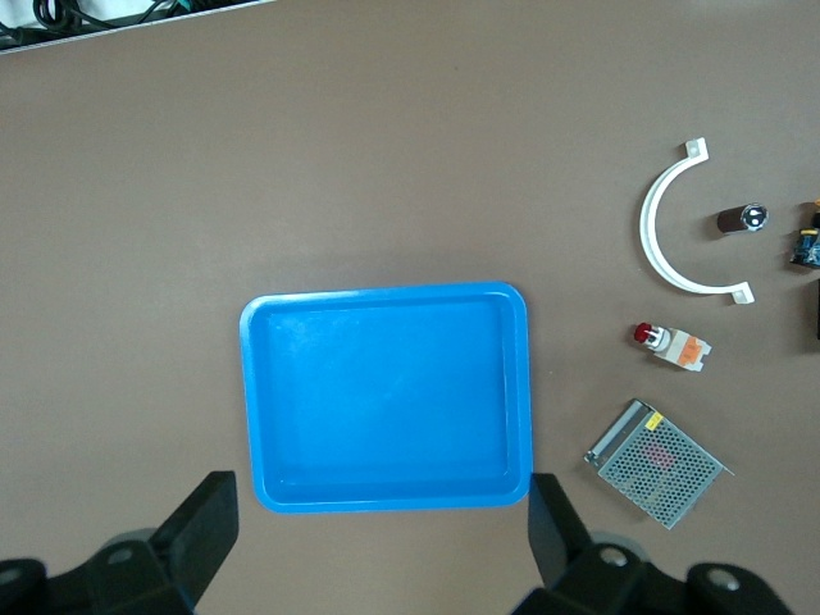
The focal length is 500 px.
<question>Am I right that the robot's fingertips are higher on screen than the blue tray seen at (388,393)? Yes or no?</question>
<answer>No.</answer>
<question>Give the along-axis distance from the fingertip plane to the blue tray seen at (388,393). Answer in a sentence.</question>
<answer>The approach depth from the fingertips to the blue tray seen at (388,393) is about 44 cm.</answer>
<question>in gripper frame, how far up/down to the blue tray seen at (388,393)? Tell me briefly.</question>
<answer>It's 7 cm down.</answer>
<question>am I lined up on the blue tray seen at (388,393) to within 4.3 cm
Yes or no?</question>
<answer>no</answer>
